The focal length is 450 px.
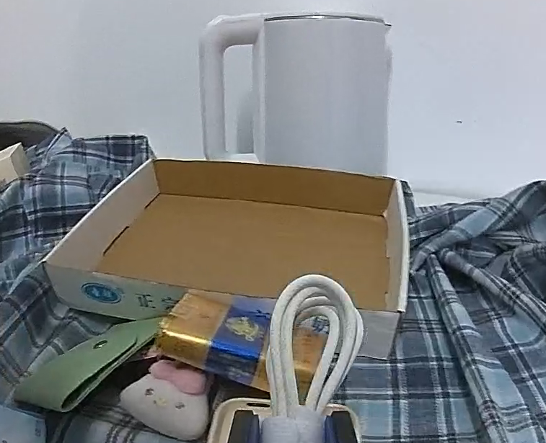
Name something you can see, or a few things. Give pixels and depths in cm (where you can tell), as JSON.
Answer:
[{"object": "box", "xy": [249, 231], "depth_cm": 38.1}, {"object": "white cable", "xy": [304, 382]}]

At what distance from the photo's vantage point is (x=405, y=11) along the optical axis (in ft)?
1.518

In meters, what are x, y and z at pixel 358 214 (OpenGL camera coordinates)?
(0.077, 0.008, -0.403)

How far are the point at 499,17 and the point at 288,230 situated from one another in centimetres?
35.9

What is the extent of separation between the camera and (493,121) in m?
0.487

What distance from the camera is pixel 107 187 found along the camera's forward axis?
16.14 inches

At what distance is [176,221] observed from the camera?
0.396 m

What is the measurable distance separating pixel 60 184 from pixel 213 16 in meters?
0.276

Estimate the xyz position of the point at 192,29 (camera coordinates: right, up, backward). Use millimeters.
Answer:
(-102, 251, -530)

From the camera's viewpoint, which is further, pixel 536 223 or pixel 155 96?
pixel 155 96

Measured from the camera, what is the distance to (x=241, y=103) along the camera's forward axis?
56.1 centimetres

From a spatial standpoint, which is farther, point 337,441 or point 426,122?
point 426,122

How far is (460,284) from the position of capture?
0.313m

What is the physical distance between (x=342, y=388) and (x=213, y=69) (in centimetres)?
31.8

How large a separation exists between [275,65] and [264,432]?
0.364m

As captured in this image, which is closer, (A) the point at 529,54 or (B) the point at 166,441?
(B) the point at 166,441

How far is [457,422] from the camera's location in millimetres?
200

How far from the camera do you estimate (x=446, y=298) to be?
0.280m
